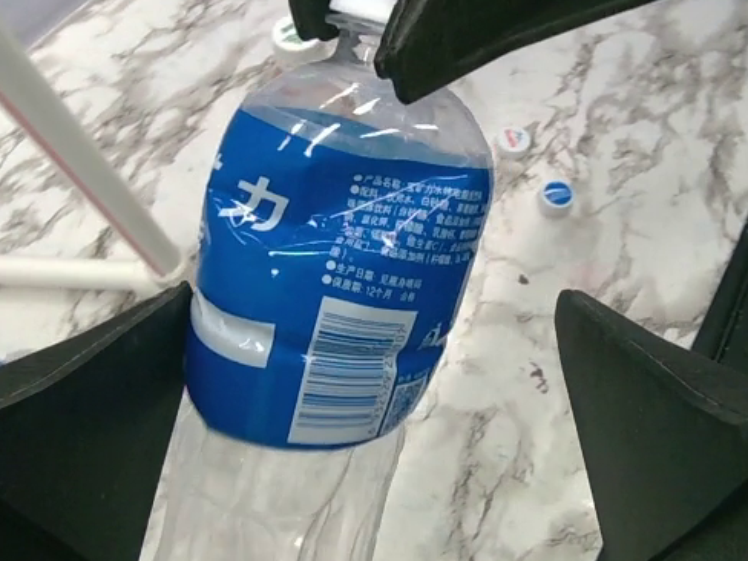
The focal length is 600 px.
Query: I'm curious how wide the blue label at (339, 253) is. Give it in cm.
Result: 5.8
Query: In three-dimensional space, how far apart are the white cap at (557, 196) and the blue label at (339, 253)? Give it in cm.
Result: 43.9
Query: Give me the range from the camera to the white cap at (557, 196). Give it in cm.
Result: 53.3
